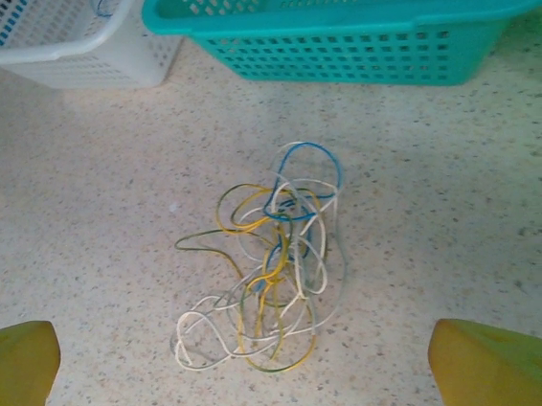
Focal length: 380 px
Find the left/right offset of the teal basket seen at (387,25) relative to the tips of the gripper. Answer in centimeters.
Right 7.4 centimeters
How far away from the viewer does the teal basket sit, in centimeters?
18.9 centimeters
In the wrist cam, what up/down offset separates the end effector's pointing axis from the teal basket, in centimeters?
Up 6.9 centimeters
